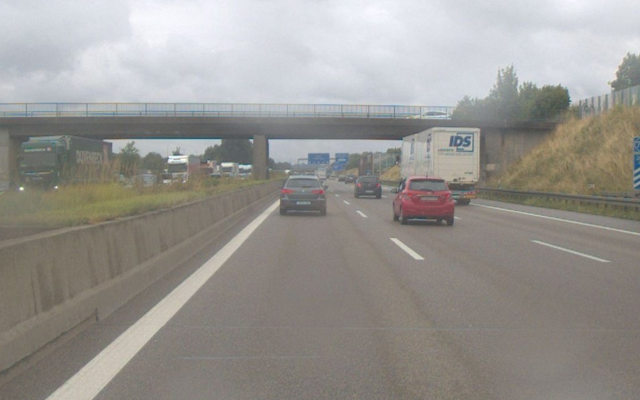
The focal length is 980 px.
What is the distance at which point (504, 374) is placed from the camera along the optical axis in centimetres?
766

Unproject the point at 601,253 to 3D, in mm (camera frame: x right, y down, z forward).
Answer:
(5882, 1062, 20395)

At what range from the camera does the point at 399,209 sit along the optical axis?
32.4 m

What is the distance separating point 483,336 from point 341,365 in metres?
2.06

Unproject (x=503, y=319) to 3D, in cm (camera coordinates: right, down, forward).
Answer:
(199, 124, 1059)

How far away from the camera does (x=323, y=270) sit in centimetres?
1603

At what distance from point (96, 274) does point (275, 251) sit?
10.1 meters

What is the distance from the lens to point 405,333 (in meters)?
9.74

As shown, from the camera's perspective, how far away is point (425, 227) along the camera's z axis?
2970 centimetres

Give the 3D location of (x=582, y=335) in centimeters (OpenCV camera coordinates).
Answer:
(261, 128, 974)

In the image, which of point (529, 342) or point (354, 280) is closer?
point (529, 342)

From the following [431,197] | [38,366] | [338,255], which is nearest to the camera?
[38,366]

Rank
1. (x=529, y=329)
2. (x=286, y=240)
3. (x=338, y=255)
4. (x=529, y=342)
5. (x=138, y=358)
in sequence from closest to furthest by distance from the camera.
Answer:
1. (x=138, y=358)
2. (x=529, y=342)
3. (x=529, y=329)
4. (x=338, y=255)
5. (x=286, y=240)

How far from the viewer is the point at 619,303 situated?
12.2 metres

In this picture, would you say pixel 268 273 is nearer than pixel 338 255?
Yes

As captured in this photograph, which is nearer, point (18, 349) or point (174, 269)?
point (18, 349)

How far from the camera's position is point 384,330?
10027 millimetres

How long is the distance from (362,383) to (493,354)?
167cm

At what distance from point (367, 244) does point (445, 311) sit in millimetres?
10985

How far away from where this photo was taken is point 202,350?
874 centimetres

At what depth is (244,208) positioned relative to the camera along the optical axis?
34.1 metres

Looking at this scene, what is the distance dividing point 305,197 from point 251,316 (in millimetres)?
23229

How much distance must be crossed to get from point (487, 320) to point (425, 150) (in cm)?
4471
